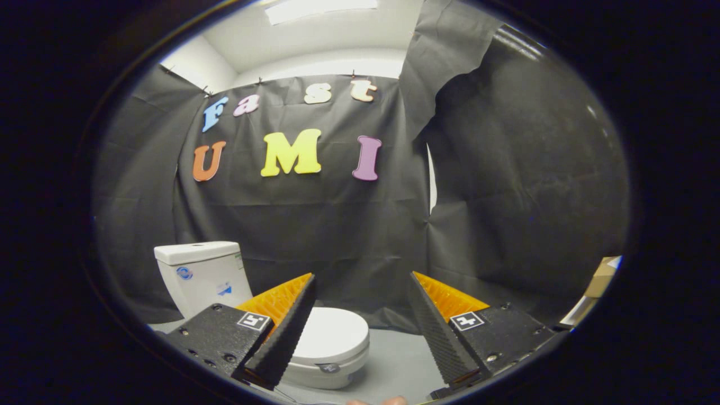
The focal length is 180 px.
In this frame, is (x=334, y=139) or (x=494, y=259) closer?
(x=494, y=259)

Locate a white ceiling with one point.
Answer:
(315, 33)

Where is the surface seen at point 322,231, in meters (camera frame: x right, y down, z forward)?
(-0.266, 0.186, 1.085)

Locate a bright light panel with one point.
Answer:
[320, 10]

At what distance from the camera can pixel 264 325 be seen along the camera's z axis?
0.059m

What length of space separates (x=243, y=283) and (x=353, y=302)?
2.648 ft

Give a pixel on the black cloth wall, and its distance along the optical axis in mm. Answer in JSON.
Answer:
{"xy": [315, 225], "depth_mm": 1076}

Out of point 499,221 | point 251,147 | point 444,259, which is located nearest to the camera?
point 499,221

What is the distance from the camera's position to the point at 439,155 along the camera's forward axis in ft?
2.848

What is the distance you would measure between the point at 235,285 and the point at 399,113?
1453 mm

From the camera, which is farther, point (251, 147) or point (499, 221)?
point (251, 147)

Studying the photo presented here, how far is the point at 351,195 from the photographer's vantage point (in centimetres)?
110.0

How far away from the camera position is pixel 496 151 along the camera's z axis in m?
0.454

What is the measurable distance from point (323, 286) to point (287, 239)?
1.432ft

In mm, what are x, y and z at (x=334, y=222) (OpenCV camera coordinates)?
(-185, 122, 1099)

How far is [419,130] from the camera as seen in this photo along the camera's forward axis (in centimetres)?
86.9

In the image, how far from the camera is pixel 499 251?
474 millimetres

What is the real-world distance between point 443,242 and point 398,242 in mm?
338

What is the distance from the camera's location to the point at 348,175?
42.62 inches

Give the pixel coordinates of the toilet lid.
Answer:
(331, 332)

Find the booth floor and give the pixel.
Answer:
[400,360]

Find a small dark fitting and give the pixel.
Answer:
(329, 368)

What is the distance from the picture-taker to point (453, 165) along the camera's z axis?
0.748m
